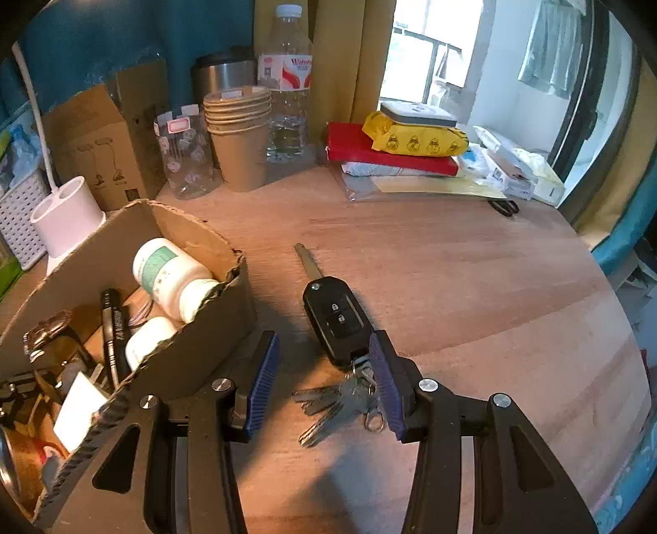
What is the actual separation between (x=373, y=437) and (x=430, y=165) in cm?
31.4

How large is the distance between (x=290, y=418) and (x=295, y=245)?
0.472ft

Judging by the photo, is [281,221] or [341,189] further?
[341,189]

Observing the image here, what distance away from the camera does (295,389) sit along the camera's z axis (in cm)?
14.8

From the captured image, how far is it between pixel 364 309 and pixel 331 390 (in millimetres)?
68

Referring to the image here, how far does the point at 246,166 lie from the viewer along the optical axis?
0.259m

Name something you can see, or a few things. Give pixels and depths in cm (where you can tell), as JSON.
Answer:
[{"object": "black pen", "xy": [111, 325], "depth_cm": 13.1}, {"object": "glass jar", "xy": [185, 150]}, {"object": "box", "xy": [194, 337], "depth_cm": 10.9}, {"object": "black car key", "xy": [334, 319], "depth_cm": 16.6}, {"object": "water bottle", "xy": [288, 81]}]

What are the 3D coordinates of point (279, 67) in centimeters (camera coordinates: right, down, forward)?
(-5.6, -23.4, 22.9)

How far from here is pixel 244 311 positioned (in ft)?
0.472

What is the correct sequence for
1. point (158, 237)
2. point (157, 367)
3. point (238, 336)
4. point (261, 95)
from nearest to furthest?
1. point (157, 367)
2. point (238, 336)
3. point (158, 237)
4. point (261, 95)

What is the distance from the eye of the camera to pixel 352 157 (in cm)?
29.7

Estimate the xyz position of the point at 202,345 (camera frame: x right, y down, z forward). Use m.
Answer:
(-0.066, 0.041, 0.117)

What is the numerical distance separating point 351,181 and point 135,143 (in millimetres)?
269

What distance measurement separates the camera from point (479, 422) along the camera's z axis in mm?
60

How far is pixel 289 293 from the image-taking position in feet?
0.643

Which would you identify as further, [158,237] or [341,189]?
[341,189]

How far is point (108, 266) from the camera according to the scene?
14.8cm

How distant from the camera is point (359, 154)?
294 millimetres
